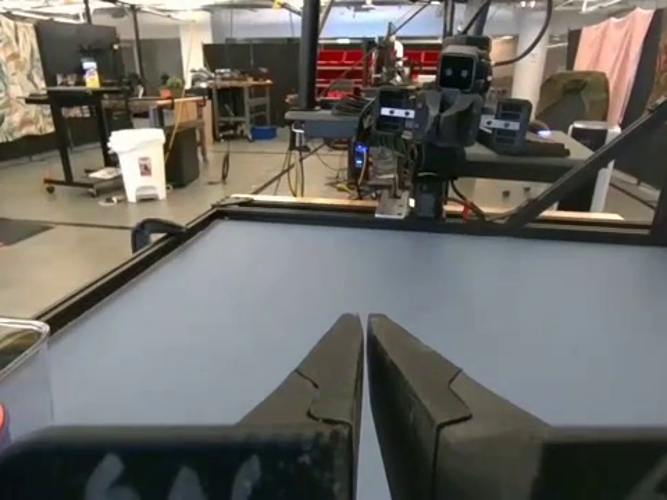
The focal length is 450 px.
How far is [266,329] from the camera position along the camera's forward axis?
448mm

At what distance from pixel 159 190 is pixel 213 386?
402.1cm

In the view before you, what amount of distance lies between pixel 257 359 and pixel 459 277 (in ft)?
0.970

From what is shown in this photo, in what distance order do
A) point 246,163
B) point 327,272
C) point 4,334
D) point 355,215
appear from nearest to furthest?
point 4,334 < point 327,272 < point 355,215 < point 246,163

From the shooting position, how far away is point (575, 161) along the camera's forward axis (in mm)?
1053

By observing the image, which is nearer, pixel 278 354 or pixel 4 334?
pixel 4 334

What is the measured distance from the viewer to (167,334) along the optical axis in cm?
43.6

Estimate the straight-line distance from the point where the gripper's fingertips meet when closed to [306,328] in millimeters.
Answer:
351

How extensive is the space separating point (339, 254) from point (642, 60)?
4.939 metres

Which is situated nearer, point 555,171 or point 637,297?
point 637,297

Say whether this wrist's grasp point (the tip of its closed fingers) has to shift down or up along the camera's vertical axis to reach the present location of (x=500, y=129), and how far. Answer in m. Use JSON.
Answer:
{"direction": "up", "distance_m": 0.169}

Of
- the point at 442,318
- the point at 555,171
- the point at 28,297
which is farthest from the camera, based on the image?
the point at 28,297

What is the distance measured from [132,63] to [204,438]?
5.804m

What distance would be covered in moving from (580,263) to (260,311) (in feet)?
1.475

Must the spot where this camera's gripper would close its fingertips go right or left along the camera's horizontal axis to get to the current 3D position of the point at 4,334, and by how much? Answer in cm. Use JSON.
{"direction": "left", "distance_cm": 22.1}

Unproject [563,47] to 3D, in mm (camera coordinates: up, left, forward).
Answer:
(2127, -2414, 4765)

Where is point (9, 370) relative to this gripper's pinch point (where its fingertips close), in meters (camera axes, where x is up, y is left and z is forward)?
(-0.053, 0.204, 0.154)

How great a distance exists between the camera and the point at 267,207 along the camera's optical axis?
84.1 cm

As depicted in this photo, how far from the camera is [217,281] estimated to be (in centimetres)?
55.6

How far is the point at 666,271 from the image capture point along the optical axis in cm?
61.0

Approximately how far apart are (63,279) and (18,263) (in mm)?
448

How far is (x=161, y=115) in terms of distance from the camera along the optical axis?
14.767 ft

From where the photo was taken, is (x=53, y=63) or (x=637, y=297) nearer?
(x=637, y=297)

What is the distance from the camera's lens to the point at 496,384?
375mm

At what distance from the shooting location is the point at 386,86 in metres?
0.590

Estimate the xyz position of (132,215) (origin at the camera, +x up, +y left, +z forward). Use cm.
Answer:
(27.2, 160.9, 355.2)

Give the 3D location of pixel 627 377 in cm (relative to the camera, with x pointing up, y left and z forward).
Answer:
(-10.9, -25.2, 38.7)
